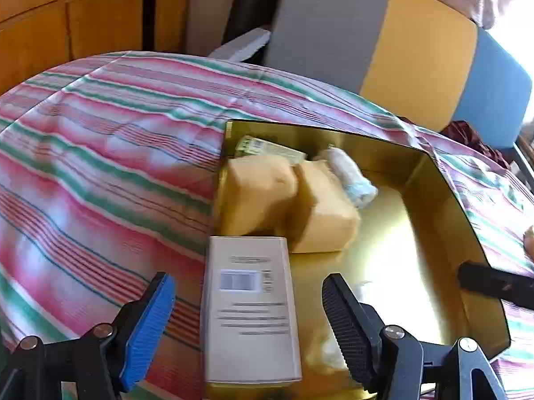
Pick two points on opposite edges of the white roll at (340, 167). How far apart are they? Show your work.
Physical size ≈ 7.6 cm
Endpoints: (324, 149), (370, 202)
Size in pixels = √((370 - 324)² + (202 - 149)²) = 70 px
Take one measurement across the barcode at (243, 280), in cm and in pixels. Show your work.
Physical size ≈ 2.4 cm
Endpoints: (220, 280), (259, 281)
Size in pixels = √((259 - 220)² + (281 - 280)²) = 39 px
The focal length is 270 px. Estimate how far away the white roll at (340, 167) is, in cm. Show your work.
Depth = focal length · physical size / size in pixels = 270 · 7.6 / 70 = 29.3 cm
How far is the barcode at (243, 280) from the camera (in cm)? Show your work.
Depth = focal length · physical size / size in pixels = 270 · 2.4 / 39 = 16.6 cm
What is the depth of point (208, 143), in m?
0.334
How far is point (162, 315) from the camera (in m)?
0.097
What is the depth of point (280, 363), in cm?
12.7
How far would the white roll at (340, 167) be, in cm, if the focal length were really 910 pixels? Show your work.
Depth = focal length · physical size / size in pixels = 910 · 7.6 / 70 = 98.8 cm
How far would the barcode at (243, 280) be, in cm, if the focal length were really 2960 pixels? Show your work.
Depth = focal length · physical size / size in pixels = 2960 · 2.4 / 39 = 182.2 cm
